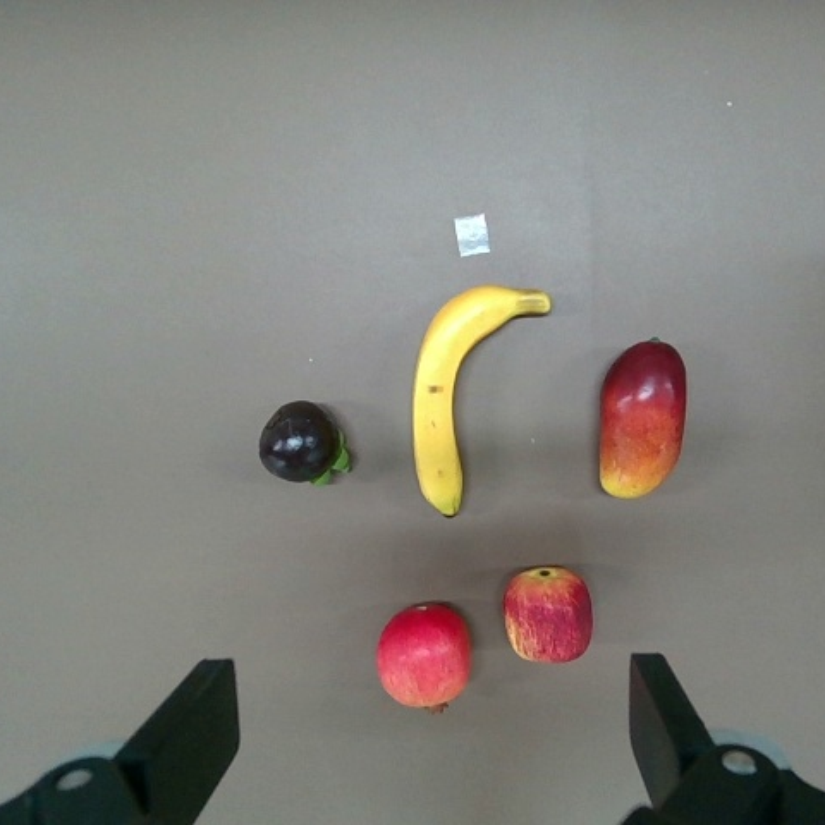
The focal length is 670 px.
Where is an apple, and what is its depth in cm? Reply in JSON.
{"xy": [550, 616], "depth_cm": 50.3}
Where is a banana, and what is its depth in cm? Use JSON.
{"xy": [439, 394], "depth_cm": 50.4}
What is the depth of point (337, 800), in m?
0.60
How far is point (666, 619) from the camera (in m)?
0.56
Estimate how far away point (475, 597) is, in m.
0.57
